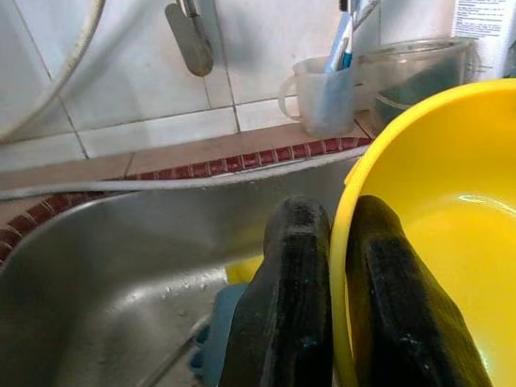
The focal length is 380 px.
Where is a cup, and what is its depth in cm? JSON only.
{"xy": [324, 94], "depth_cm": 42.1}
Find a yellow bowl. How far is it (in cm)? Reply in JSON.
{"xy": [487, 171], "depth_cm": 13.5}
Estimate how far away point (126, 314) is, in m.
0.438
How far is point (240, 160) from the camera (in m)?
0.431
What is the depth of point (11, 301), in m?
0.325
